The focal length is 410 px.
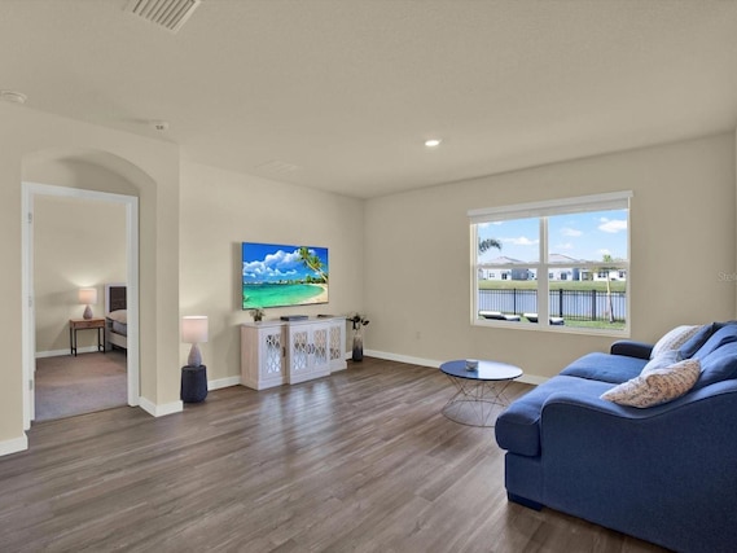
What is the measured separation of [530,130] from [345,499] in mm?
3264

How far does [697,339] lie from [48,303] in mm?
8473

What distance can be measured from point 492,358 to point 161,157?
438cm

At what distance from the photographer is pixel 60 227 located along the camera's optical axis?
677 centimetres

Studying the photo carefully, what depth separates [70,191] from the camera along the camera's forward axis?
11.8 ft

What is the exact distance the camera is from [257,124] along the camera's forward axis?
3.45 meters

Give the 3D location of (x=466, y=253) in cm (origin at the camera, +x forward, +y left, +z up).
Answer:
(557, -130, 31)

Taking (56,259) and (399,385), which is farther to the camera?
(56,259)

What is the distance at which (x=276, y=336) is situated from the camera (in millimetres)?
4909

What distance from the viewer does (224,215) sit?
16.1 ft

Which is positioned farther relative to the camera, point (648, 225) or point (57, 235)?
point (57, 235)

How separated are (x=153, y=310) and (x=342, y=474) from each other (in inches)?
93.3

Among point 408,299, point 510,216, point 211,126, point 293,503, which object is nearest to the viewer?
point 293,503

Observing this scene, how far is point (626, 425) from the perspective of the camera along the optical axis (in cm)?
208

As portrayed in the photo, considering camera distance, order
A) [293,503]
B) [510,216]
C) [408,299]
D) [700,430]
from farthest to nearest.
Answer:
[408,299]
[510,216]
[293,503]
[700,430]

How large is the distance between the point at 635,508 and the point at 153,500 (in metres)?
2.57

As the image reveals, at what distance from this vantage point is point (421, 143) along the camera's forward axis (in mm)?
3988

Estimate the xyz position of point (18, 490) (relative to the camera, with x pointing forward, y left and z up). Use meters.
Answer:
(2.47, 2.15, -1.31)

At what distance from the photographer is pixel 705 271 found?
400 cm

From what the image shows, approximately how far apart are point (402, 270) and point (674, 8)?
14.6ft

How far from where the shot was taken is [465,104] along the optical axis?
10.2 ft

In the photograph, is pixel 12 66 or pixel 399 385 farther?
pixel 399 385

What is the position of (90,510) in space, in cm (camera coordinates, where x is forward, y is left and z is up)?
(226, 156, -131)
